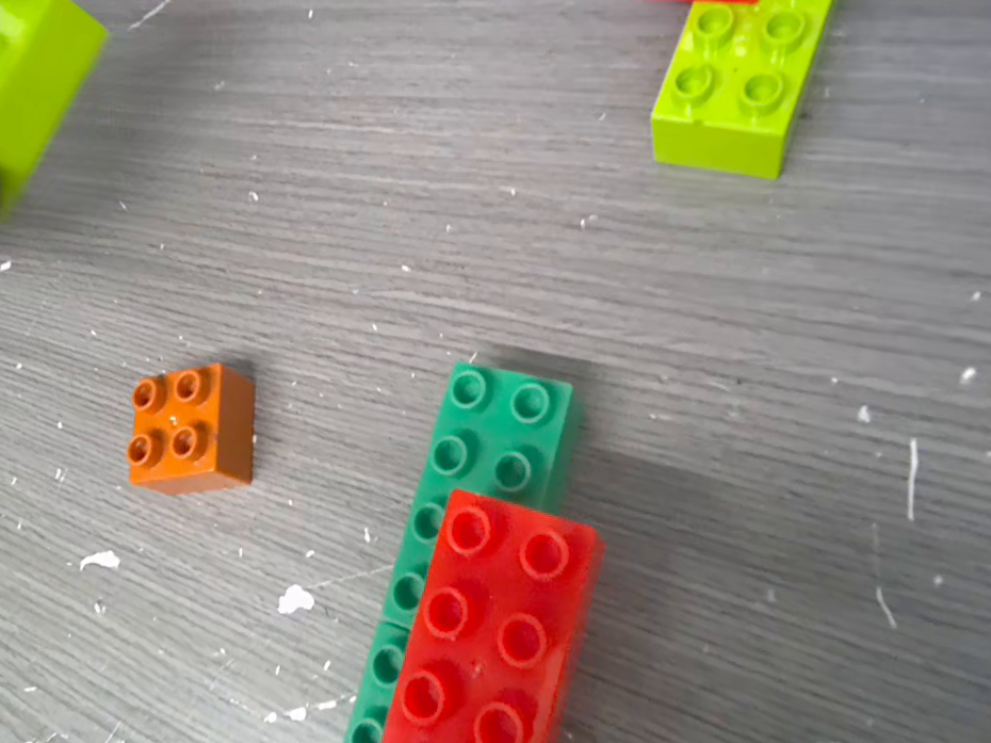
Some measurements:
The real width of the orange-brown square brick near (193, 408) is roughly 1.4 inches.
